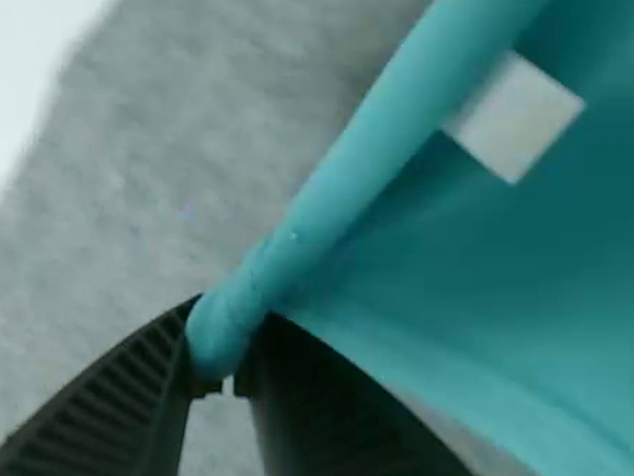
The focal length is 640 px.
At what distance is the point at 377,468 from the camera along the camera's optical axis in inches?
3.48

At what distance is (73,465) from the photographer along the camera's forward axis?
84 millimetres

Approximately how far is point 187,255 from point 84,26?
0.357 ft

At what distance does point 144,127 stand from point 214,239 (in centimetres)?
5.4

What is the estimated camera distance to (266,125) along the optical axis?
204mm

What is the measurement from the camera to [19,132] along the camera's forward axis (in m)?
0.278

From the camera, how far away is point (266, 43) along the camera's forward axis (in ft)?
0.668

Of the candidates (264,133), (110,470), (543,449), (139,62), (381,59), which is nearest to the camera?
(110,470)

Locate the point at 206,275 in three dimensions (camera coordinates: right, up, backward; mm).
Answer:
(-38, -13, -218)

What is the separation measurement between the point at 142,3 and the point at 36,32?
6.0 centimetres

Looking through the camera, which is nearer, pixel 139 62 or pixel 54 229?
pixel 139 62

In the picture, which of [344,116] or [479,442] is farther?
[344,116]

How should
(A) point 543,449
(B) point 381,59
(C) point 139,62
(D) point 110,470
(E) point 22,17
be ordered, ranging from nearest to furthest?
(D) point 110,470, (A) point 543,449, (B) point 381,59, (C) point 139,62, (E) point 22,17

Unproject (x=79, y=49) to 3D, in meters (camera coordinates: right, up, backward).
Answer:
(-0.098, 0.077, -0.255)

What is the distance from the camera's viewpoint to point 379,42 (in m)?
0.183

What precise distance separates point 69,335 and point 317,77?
0.491 feet

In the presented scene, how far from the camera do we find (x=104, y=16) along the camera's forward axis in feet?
0.805

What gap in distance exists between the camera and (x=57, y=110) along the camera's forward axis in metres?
0.262

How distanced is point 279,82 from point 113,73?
0.080 metres

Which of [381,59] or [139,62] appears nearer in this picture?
[381,59]

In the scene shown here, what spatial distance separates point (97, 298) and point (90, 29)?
0.355 feet

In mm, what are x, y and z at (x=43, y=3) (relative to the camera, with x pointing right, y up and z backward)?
(-114, 98, -257)

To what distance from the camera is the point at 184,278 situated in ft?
0.733
